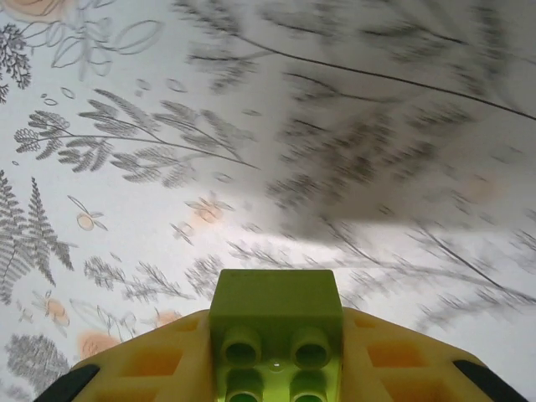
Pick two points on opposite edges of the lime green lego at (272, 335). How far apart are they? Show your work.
Real span ≈ 3.1 cm
Opposite edges: (211, 335), (342, 335)
Apparent span = 342 − 211 = 131 px
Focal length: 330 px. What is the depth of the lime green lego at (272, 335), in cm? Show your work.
Distance from the camera = focal length × real span / apparent span = 330 × 3.1 / 131 = 7.8 cm
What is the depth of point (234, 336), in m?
0.07
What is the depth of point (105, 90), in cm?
12.4
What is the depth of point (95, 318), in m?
0.18
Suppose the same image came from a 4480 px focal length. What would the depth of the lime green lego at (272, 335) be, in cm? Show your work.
Distance from the camera = focal length × real span / apparent span = 4480 × 3.1 / 131 = 106.0 cm
